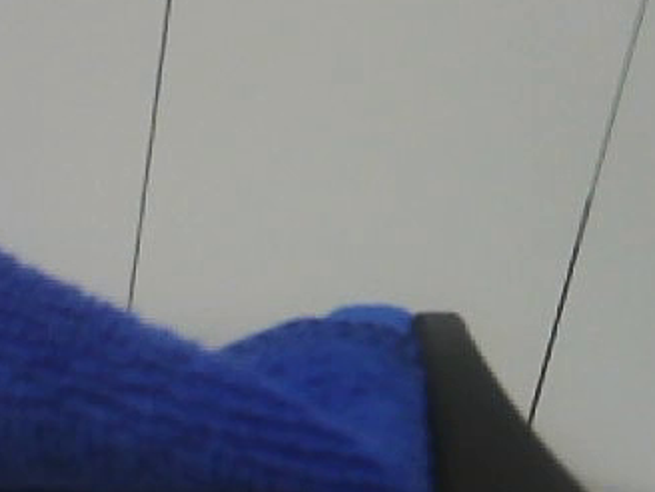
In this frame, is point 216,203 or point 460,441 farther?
point 216,203

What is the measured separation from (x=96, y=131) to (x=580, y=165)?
0.47m

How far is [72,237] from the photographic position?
1050mm

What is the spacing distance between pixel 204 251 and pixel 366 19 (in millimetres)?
292

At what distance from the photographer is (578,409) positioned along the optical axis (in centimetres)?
92.4

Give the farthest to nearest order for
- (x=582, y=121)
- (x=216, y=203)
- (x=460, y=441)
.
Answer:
(x=216, y=203)
(x=582, y=121)
(x=460, y=441)

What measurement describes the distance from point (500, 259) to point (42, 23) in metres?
0.49

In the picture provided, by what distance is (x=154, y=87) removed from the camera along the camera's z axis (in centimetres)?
94.9

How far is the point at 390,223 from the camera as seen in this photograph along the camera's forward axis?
917 millimetres

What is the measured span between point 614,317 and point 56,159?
560mm

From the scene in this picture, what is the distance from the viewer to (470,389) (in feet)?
0.32

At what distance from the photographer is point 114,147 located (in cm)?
99.1

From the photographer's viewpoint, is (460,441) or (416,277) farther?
(416,277)

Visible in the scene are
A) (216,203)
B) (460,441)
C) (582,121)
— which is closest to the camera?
(460,441)

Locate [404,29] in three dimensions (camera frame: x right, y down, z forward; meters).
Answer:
(0.066, -0.186, 0.843)

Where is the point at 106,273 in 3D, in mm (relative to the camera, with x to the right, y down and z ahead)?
(-225, 26, 1053)

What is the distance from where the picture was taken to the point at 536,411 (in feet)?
3.08

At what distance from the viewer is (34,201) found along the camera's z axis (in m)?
1.05

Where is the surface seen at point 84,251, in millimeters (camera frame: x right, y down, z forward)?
(-247, 3, 1052)

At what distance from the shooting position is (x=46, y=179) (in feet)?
3.39

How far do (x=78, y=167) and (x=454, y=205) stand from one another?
0.38 meters

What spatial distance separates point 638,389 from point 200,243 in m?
0.43

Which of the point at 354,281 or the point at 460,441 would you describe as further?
the point at 354,281
